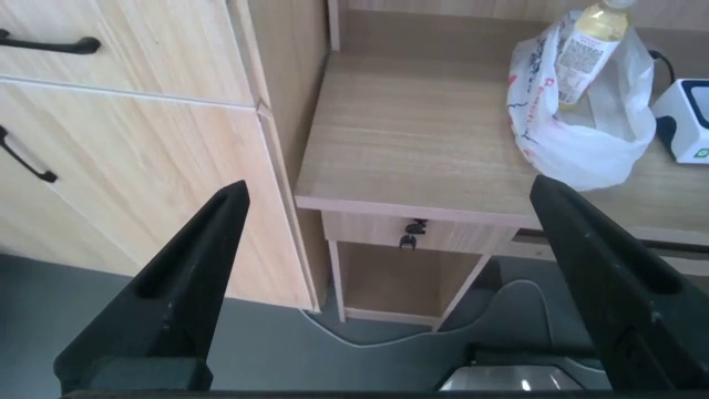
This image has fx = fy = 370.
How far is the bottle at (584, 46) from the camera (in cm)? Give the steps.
Real span ~ 6.2 cm
Edge pixels: (569, 36), (606, 60)
Span in the image = sqrt((606 - 569)**2 + (60 - 36)**2) = 44 px
Depth = focal length * real span / span in the image = 370 * 6.2 / 44 = 52.1 cm
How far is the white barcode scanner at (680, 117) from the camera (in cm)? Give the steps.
Real span ~ 12.2 cm
Edge pixels: (680, 79), (680, 162)
Span in the image = 162 - 79 = 83 px
Depth = focal length * real span / span in the image = 370 * 12.2 / 83 = 54.4 cm
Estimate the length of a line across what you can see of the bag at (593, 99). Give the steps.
Real span ~ 20.2 cm
Edge pixels: (507, 103), (649, 98)
Span in the image = sqrt((649 - 507)**2 + (103 - 98)**2) = 142 px
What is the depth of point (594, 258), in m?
0.10
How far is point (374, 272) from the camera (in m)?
1.07
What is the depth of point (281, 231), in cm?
67.3
